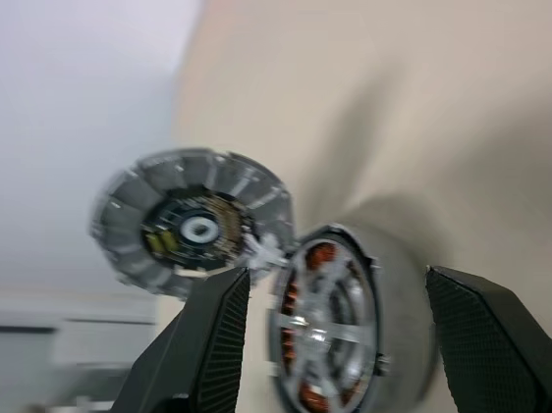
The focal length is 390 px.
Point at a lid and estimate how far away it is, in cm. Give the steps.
Position in the image: (203, 211)
Edges: (96, 241), (290, 200)
Size in the image = sqrt((290 - 96)^2 + (241 - 200)^2) = 198 px
Physical size: about 8.9 cm
Depth = focal length * physical size / size in the image = 390 * 8.9 / 198 = 17.5 cm
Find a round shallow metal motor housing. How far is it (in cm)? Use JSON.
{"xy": [352, 347], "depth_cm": 16.0}
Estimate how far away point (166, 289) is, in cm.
19.6
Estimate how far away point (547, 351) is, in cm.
6.6
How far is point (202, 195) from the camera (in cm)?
16.9
